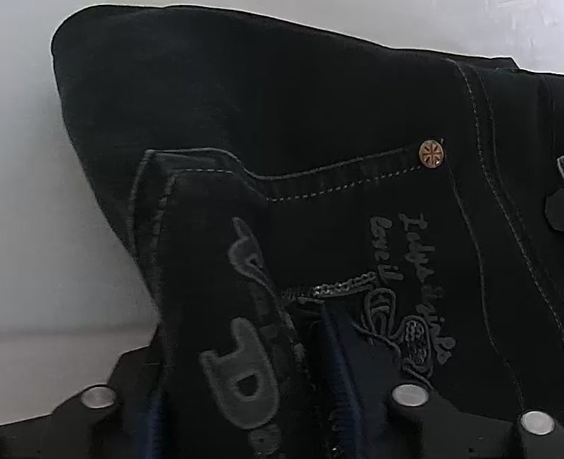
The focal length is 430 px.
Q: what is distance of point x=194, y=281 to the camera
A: 99 mm
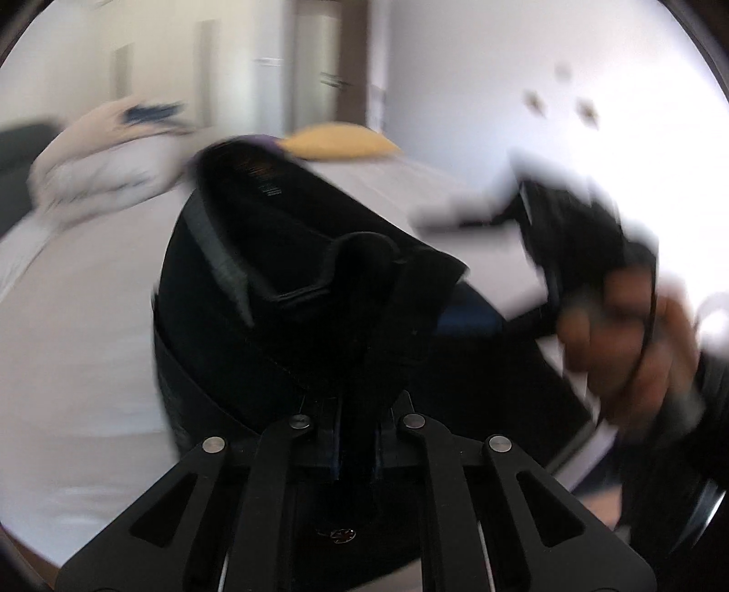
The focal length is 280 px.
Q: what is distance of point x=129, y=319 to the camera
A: 296 mm
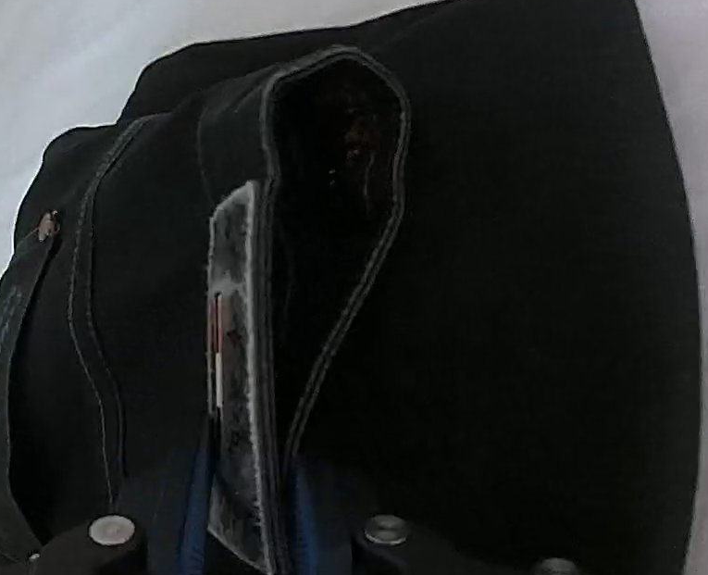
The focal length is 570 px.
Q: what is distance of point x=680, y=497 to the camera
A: 83 mm
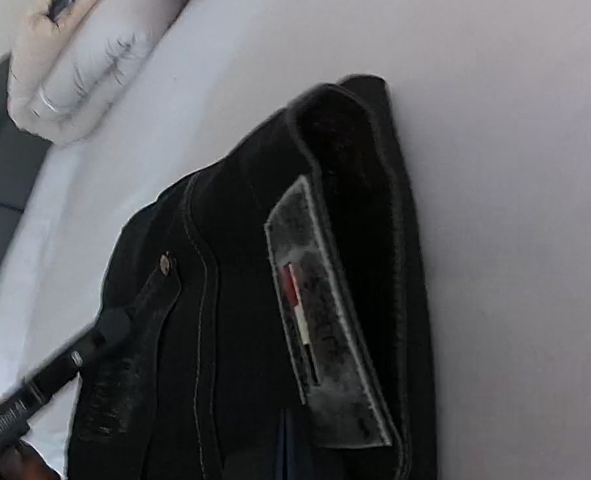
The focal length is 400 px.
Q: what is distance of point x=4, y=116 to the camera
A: 1456 mm
